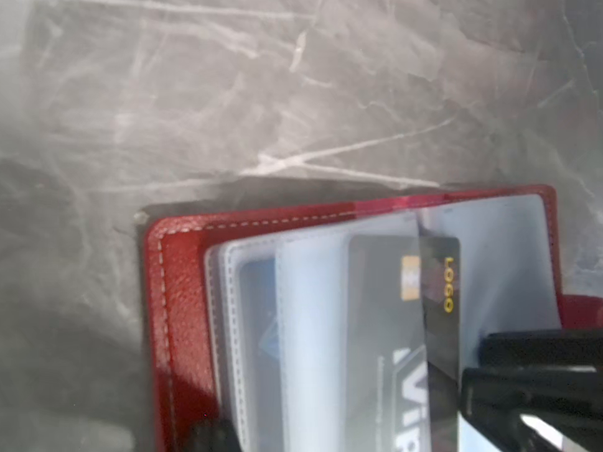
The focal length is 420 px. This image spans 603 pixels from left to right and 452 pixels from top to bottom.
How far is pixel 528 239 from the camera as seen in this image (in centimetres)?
16.1

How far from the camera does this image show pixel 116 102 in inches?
3.12

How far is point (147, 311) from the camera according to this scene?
0.278ft

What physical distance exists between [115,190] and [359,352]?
0.232 feet

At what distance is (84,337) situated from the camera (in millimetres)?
77

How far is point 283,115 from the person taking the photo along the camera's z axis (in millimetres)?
104

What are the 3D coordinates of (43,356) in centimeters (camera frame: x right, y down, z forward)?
(-4.9, 2.4, 7.3)

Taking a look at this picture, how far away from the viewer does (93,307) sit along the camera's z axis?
7.8 cm

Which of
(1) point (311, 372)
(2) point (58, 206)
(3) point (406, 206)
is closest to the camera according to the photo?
(2) point (58, 206)

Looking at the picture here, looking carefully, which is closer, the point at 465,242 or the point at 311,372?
the point at 311,372

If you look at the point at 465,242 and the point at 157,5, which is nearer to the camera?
the point at 157,5

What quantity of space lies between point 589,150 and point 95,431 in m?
0.21

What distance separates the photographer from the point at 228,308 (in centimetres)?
9.0

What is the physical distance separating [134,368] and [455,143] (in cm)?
11.5

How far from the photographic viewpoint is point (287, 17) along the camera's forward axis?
0.10 meters

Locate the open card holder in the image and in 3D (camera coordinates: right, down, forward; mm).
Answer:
[184,322], at (-25, 19, 86)

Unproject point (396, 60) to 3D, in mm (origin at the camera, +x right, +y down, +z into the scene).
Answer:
(26, -46, 128)

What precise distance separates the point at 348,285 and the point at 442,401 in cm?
4.9
